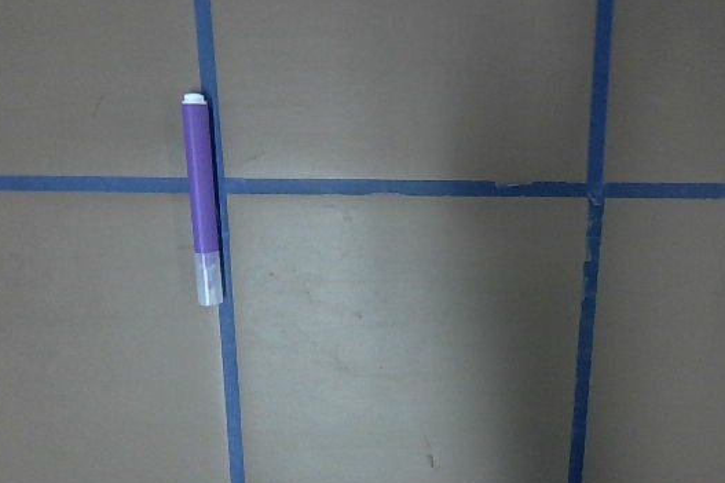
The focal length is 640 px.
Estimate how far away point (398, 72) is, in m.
0.390
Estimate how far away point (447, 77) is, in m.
0.390
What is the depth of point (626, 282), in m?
0.422
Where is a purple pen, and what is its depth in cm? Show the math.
Location: (196, 114)
Edge pixels: (193, 92), (211, 305)
Size in the image = sqrt((211 - 193)^2 + (305 - 92)^2) = 214 px
Actual size ≈ 13.5 cm
Distance = focal length * actual size / size in the image = 640 * 13.5 / 214 = 40.4 cm
